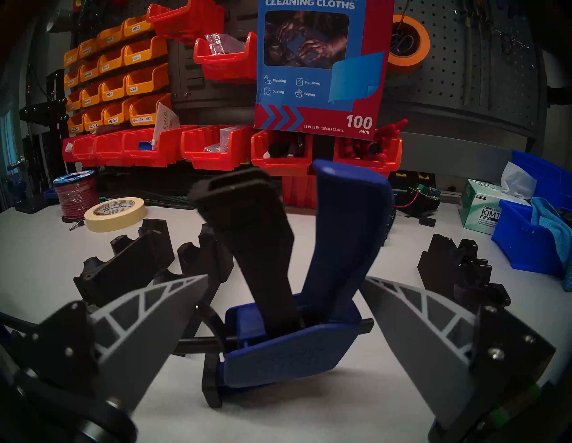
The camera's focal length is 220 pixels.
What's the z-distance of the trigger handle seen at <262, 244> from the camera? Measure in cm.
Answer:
7.6 cm.
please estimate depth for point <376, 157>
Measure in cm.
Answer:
32.8 cm.
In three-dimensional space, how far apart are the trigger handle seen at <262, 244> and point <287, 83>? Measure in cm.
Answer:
29.3 cm.
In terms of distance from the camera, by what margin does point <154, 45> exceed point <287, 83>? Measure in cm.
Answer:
13.1 cm.
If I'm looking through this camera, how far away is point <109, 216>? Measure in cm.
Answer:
35.2 cm.
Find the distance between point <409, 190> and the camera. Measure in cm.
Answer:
42.5 cm.
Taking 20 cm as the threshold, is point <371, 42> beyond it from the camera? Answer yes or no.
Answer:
Yes.
